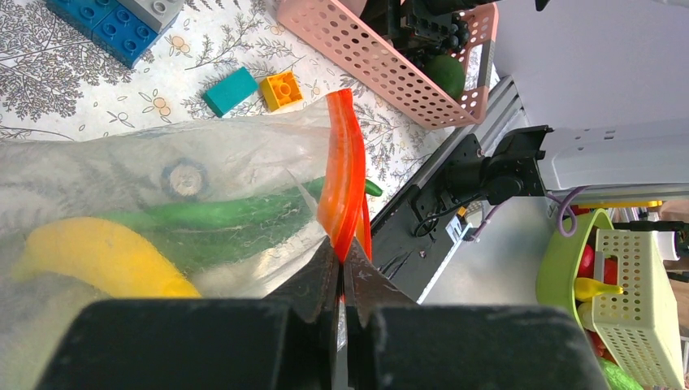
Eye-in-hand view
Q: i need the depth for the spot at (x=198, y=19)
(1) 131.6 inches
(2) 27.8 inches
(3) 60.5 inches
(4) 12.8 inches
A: 4
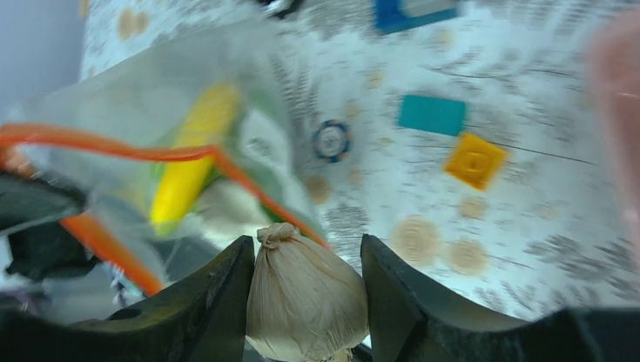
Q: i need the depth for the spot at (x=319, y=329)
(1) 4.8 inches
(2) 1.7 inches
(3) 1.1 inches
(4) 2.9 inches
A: 1
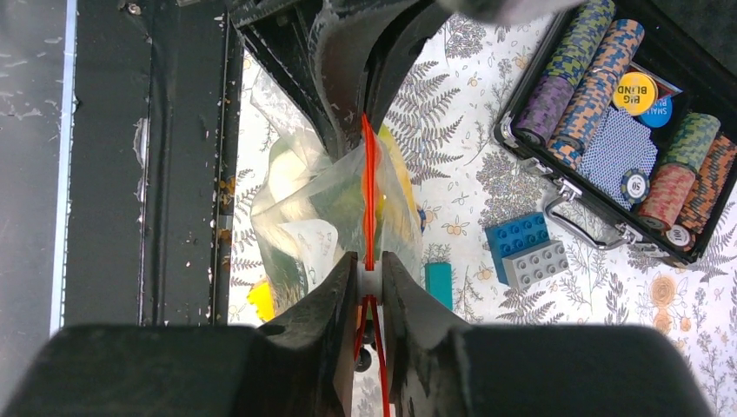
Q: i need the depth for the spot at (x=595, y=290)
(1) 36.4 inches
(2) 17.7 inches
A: 2
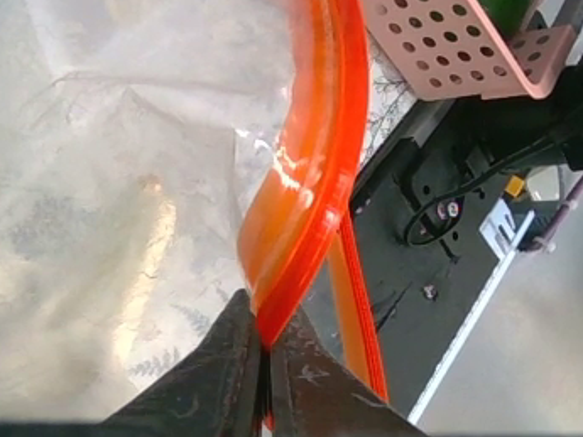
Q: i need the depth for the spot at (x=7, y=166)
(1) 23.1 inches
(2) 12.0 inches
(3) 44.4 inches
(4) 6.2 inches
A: 2
